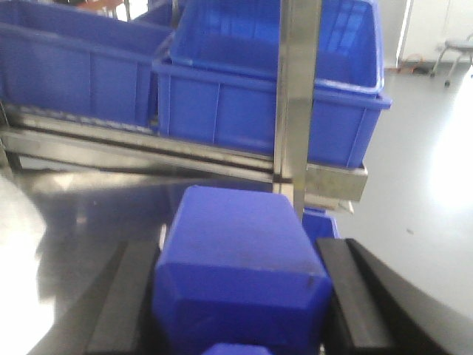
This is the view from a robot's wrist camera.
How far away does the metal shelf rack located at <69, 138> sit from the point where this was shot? Maybe 0.763 m.
